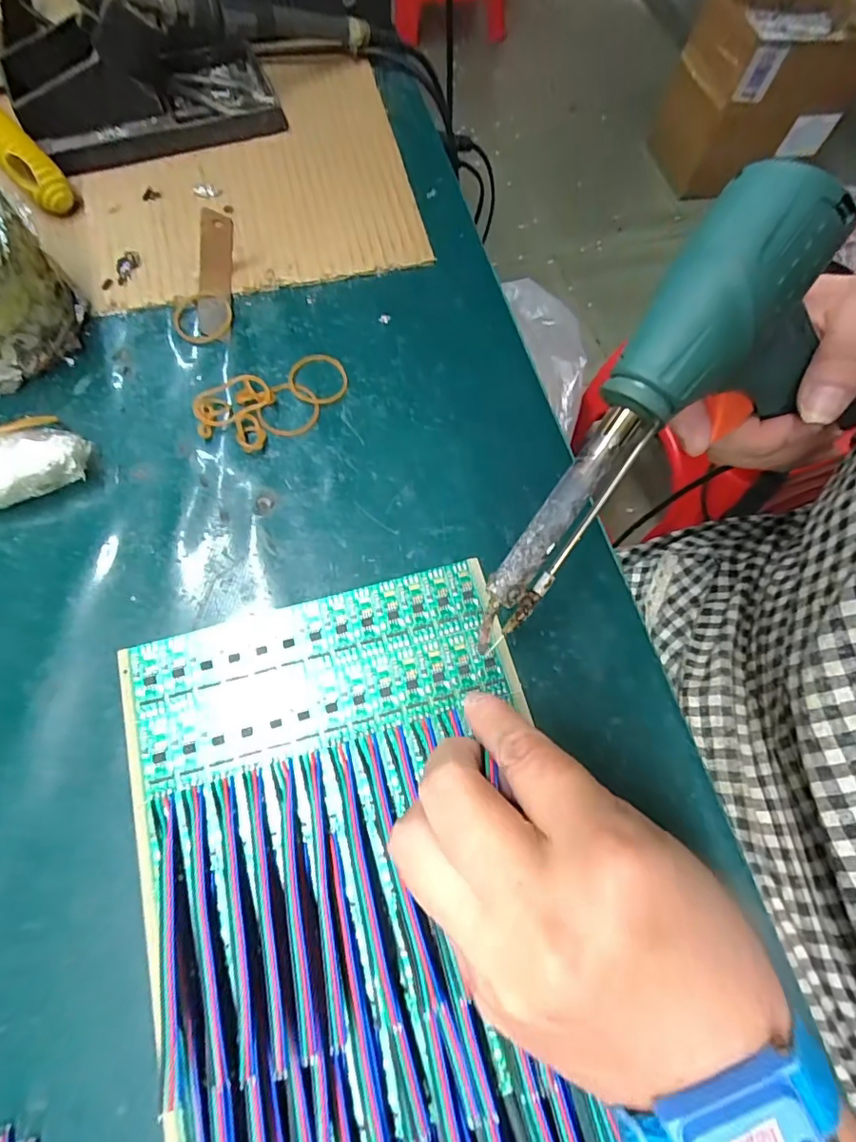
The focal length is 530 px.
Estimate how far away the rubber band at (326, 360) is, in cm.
28.5
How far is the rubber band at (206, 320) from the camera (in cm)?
29.3
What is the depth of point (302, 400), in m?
0.275
